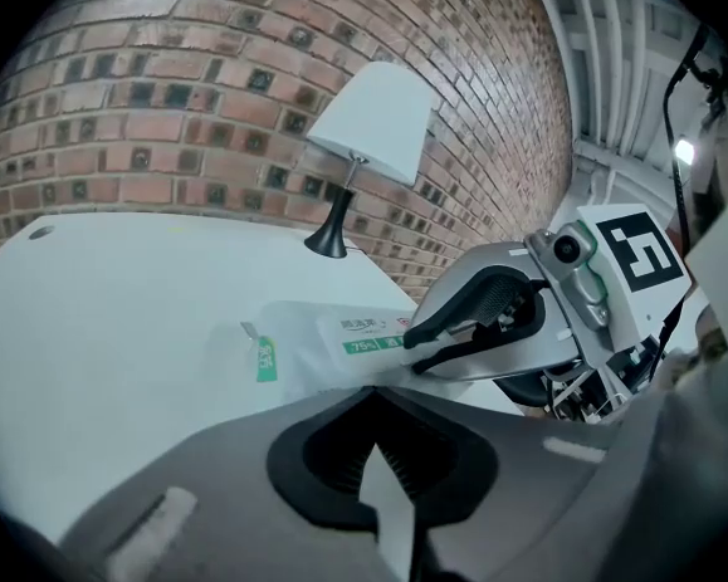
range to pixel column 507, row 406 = 20.2 cm
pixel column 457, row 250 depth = 90.2 cm
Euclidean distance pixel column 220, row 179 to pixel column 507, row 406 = 63.0 cm
